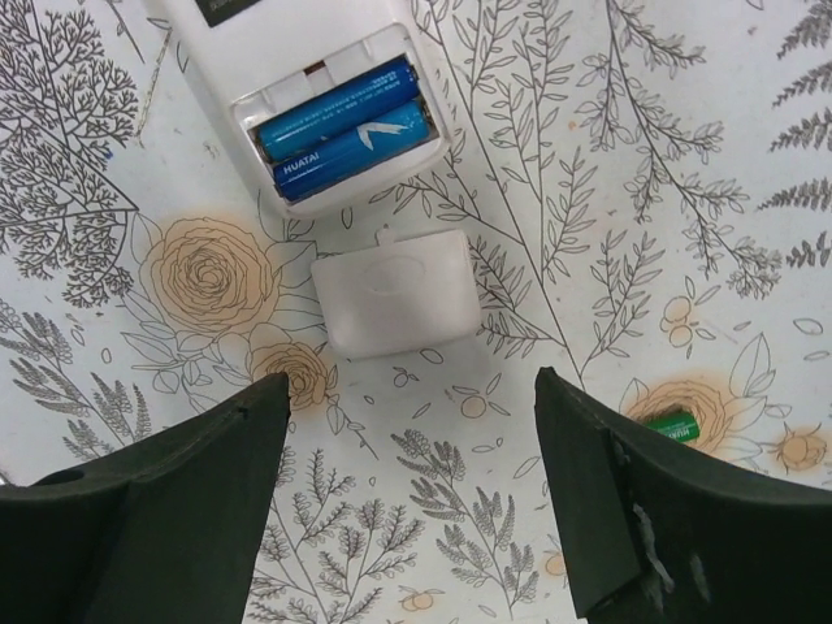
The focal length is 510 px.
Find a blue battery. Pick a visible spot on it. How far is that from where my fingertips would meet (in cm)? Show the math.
Where the fingertips would meet: at (411, 383), depth ~ 14.9 cm
Blue battery: at (388, 85), depth ~ 12.8 cm
Ahead = object depth - fingertip depth = 12.8 - 14.9 = -2.1 cm
Right of the fingertips ~ -0.6 cm
Down from the fingertips ~ -7.7 cm
Straight-line distance = sqrt(ahead**2 + right**2 + down**2) = sqrt((-2.1)**2 + (-0.6)**2 + (-7.7)**2) = 8.0 cm
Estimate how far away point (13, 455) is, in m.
0.180
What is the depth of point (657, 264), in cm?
16.5
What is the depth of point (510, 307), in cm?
16.8
